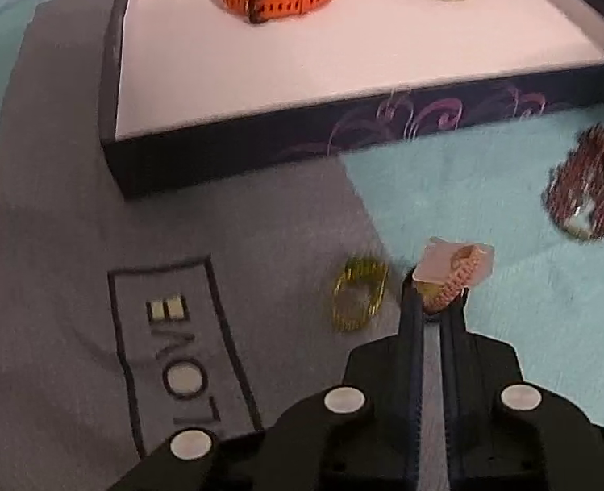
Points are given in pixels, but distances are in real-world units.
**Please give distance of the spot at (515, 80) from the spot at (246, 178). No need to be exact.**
12 centimetres.

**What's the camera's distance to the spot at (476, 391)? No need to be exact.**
8 centimetres.

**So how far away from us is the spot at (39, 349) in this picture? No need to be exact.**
16 centimetres.

